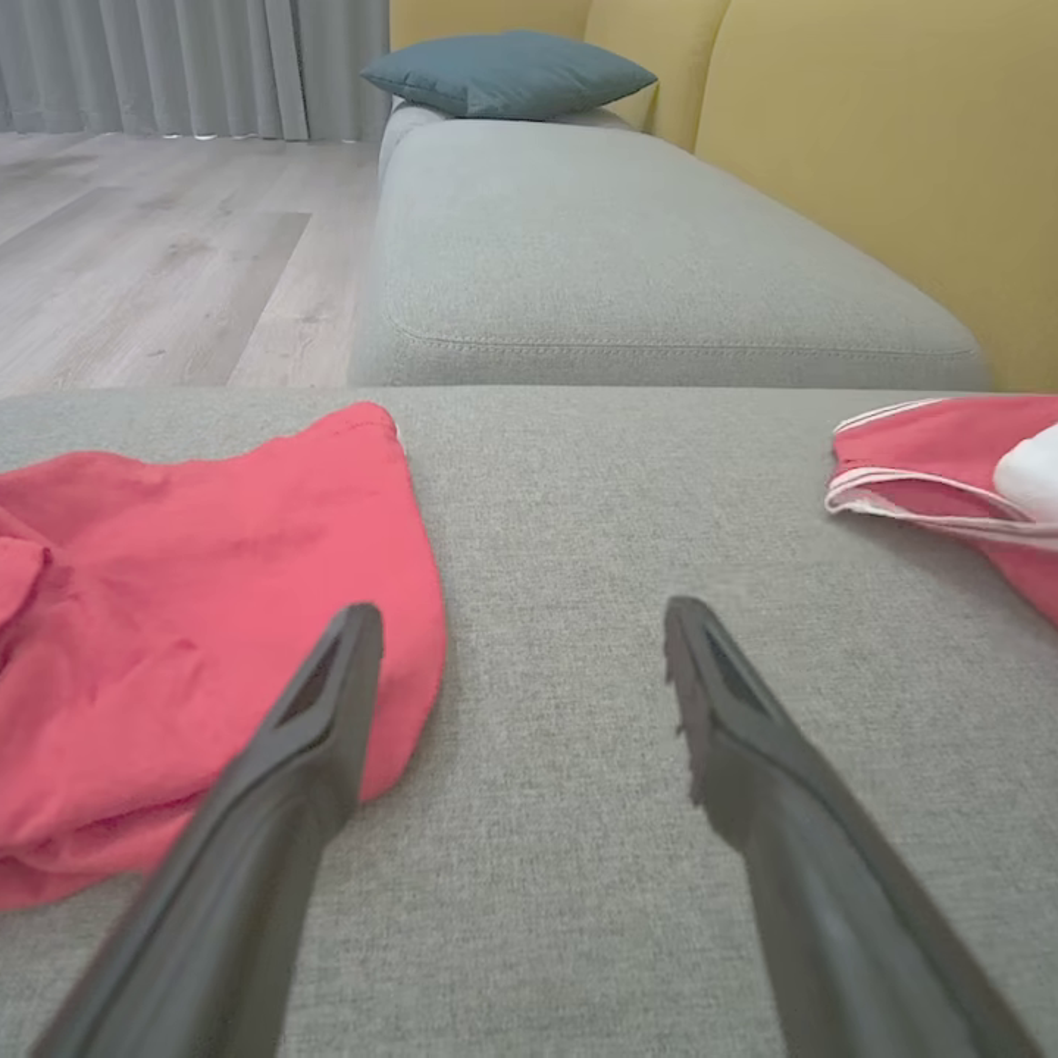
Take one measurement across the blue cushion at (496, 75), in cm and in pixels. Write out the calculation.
Real size: about 64.9 cm
Edges: (362, 75), (654, 75)
Size in the image = 654 - 362 = 292 px
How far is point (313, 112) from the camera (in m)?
3.159
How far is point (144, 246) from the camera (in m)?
1.780
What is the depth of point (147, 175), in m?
2.432
